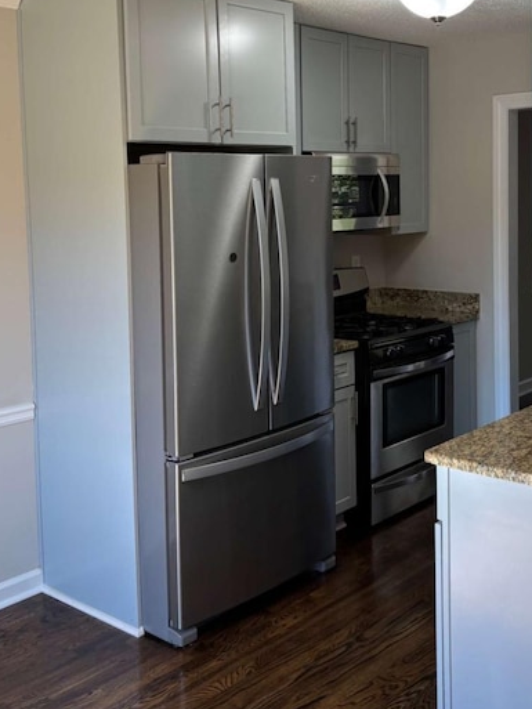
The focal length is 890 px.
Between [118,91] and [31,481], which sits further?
[31,481]

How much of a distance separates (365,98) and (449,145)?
27.3 inches

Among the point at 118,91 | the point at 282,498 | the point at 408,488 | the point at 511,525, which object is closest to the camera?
the point at 511,525

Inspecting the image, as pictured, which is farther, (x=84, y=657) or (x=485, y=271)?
(x=485, y=271)

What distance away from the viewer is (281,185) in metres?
3.35

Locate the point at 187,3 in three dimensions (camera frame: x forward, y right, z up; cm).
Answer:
(319, -29, 129)

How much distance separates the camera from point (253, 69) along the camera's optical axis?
3.50 meters

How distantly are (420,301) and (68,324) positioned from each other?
92.3 inches

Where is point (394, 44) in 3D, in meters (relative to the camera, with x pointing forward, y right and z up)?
(4.63, 0.69, 1.65)

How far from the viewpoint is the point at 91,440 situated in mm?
3459

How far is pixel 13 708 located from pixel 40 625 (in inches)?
21.4

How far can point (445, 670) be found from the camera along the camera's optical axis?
251cm

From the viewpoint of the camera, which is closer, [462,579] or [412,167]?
[462,579]

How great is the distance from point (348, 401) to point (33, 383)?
1.42 meters

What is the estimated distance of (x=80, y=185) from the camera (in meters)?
3.30

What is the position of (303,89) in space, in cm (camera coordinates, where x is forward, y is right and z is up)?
(407, 17, 124)

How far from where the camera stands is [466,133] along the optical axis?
15.8 feet

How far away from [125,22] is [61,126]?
51 centimetres

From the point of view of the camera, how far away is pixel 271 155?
3.30m

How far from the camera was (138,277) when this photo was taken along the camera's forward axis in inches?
125

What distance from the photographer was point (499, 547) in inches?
90.9

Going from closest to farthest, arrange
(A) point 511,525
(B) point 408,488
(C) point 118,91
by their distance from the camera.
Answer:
(A) point 511,525 → (C) point 118,91 → (B) point 408,488

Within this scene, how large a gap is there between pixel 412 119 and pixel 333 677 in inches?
118
